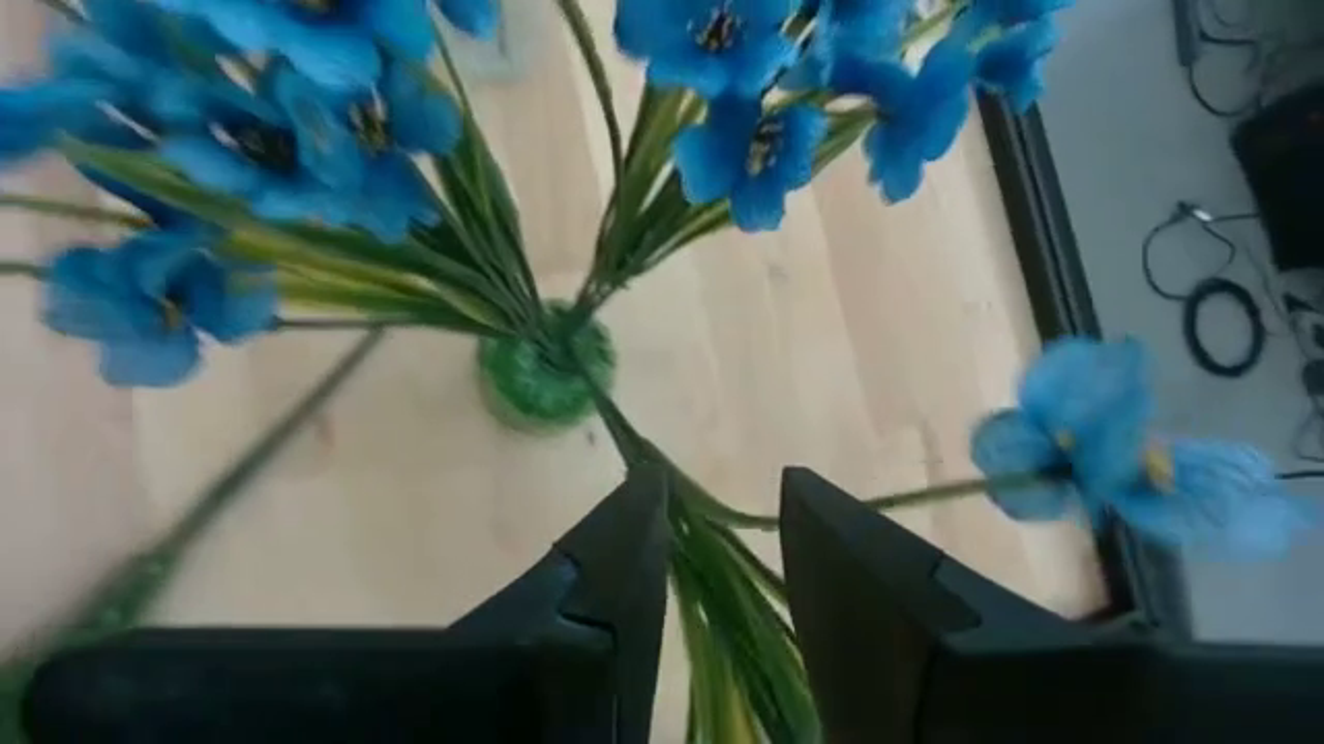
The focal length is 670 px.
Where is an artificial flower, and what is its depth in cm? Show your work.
Position in the image: (747, 151)
Edge pixels: (675, 157), (811, 172)
Size in pixels = sqrt((811 - 675)**2 + (172 - 157)**2) = 137 px
True size ~ 2.8 cm
Depth = focal length * true size / size in pixels = 670 * 2.8 / 137 = 13.7 cm
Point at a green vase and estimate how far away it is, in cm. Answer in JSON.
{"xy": [534, 389], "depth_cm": 30.9}
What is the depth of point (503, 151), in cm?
36.7
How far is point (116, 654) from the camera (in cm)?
3.4
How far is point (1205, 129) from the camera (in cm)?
192.7
